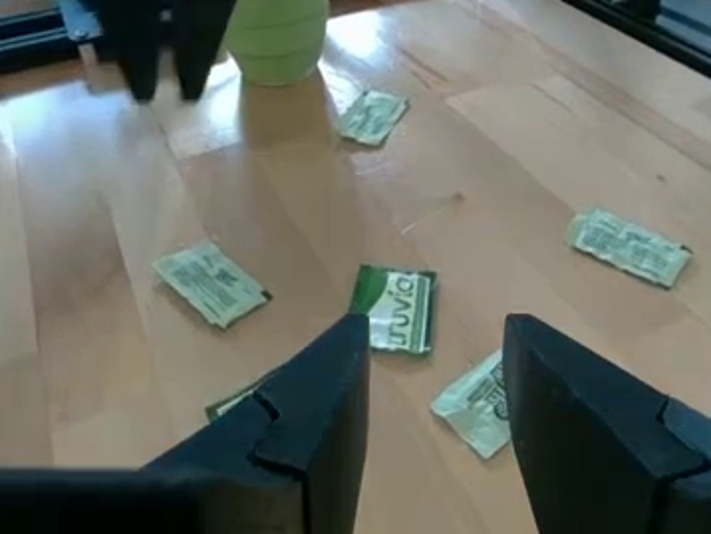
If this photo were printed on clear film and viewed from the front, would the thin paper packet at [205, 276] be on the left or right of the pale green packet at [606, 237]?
left

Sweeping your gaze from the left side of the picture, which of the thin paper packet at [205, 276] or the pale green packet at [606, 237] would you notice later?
the pale green packet

